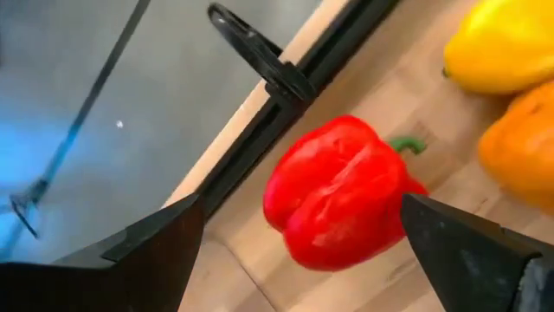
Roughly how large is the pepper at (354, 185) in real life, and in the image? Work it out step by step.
Physical size ≈ 7.3 cm
Opposite edges: (283, 237), (399, 153)
Size in the image = √((399 − 283)² + (237 − 153)²) = 143 px
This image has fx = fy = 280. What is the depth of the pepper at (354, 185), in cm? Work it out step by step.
Distance = focal length × physical size / size in the image = 280 × 7.3 / 143 = 14.3 cm
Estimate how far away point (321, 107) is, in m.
0.202
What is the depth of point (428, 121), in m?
0.176
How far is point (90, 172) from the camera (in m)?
1.631
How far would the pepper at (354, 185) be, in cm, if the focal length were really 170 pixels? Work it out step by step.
Distance = focal length × physical size / size in the image = 170 × 7.3 / 143 = 8.7 cm
